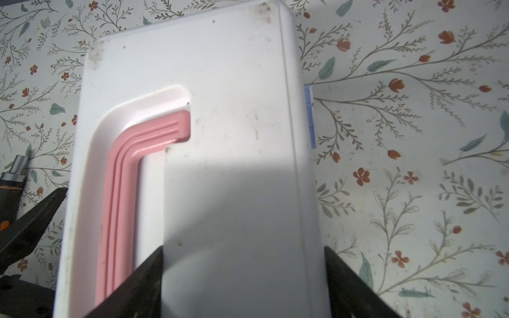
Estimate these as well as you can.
- So that the arms' paths don't cross, which object should the right-hand arm in the image handle, the handle at (121, 193) or the lid at (234, 110)?
- The lid.
- Which side, right or left, should the arm veer to deliberately nudge the handle at (121, 193)?
- Left.
